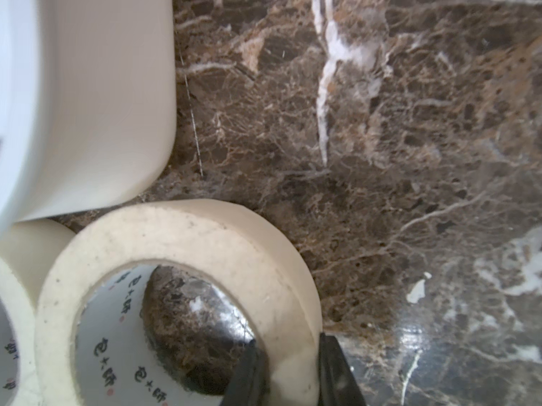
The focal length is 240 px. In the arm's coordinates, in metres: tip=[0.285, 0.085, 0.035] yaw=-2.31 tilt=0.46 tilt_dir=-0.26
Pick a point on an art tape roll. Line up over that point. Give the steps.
Art tape roll: pixel (108, 386)
Spot straight below the gripper: (293, 350)
Error right in the picture ≈ -0.079 m
Error up in the picture ≈ -0.020 m
Picture right, in the arm's axes = (cos(yaw), sin(yaw)) = (cos(-2.31), sin(-2.31)) = (-0.674, -0.739)
Picture up, in the arm's axes = (-sin(yaw), cos(yaw)) = (0.739, -0.674)
Move = error right * picture right + error up * picture up = -0.079 * (-0.674, -0.739) + (-0.020) * (0.739, -0.674) = (0.038, 0.072) m
Goal = tip + move = (0.285, 0.085) + (0.038, 0.072) = (0.323, 0.157) m
Distance to move = sqrt(0.038^2 + 0.072^2) = 0.081 m
Lined up before moving (within 0.02 m)? 0.081 >= 0.02, so no
